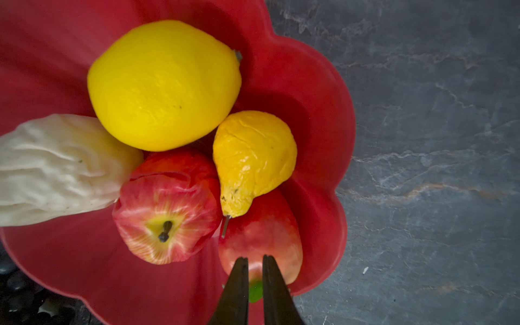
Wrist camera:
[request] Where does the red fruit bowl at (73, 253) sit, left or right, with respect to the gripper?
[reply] left
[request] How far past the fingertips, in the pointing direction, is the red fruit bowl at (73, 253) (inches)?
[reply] 1.7 in
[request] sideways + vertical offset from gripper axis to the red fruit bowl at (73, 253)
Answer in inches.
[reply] left 5.9 in, down 1.8 in
